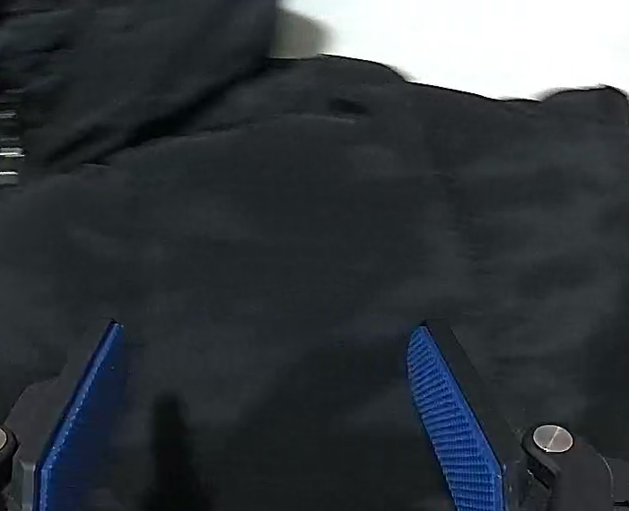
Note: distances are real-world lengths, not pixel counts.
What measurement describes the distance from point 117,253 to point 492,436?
0.138m

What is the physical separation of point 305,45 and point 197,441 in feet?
0.857

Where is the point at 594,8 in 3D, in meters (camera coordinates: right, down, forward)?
(0.181, -0.149, 0.291)

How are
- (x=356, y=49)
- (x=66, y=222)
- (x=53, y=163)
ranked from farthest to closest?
(x=356, y=49)
(x=53, y=163)
(x=66, y=222)

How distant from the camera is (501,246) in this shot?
179 millimetres

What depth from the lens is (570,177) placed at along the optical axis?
0.614 ft

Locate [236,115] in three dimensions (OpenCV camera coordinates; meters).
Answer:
(-0.036, -0.066, 0.252)

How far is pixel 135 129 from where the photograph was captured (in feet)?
0.820

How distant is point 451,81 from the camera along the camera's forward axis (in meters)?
0.290

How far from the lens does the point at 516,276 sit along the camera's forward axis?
17.2 cm

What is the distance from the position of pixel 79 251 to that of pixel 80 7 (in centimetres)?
18.8

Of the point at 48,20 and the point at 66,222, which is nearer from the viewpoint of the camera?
the point at 66,222

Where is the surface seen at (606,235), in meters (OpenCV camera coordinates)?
(0.101, -0.004, 0.172)

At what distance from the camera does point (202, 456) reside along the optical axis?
14.9 centimetres

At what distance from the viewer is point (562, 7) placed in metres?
0.299

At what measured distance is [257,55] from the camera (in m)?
0.254

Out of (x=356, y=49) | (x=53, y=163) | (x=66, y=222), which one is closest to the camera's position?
(x=66, y=222)

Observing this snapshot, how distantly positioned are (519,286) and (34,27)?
12.08 inches

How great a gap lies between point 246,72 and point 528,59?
0.162 m

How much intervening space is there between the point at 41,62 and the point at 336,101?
0.185m

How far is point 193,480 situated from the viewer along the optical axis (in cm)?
14.6

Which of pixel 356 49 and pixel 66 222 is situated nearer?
pixel 66 222

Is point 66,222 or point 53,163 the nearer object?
point 66,222
